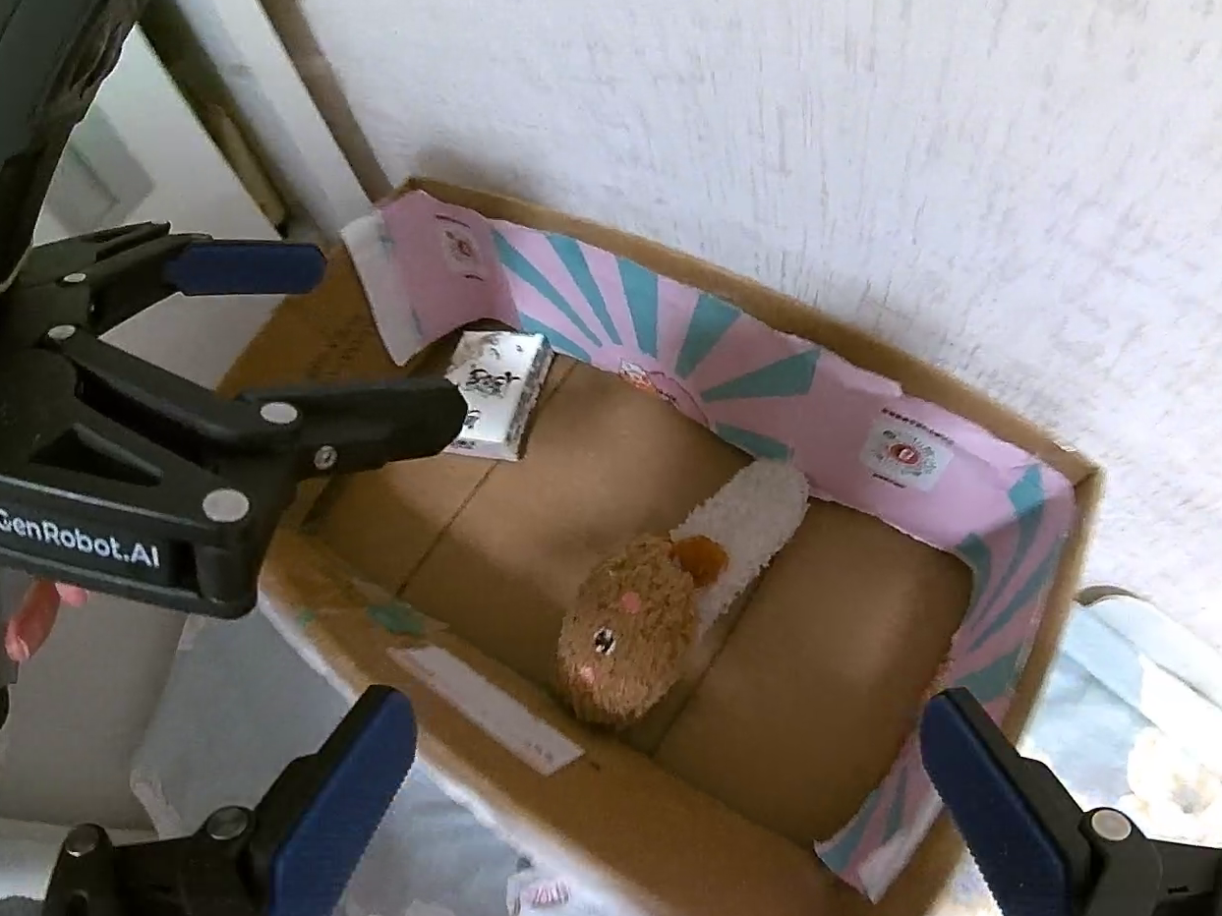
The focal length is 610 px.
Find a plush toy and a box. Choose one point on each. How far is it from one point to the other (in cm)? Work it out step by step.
Plush toy: pixel (638, 616), depth: about 19.8 cm
Box: pixel (785, 745), depth: about 21.2 cm
Difference across the image: about 7.5 cm
Depth difference = 21.2 - 19.8 = 1.4 cm
Total distance = sqrt(difference across the image^2 + depth difference^2) = sqrt(7.5^2 + 1.4^2) = 7.6 cm
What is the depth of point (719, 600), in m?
0.217
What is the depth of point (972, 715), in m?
0.089
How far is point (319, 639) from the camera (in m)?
0.163
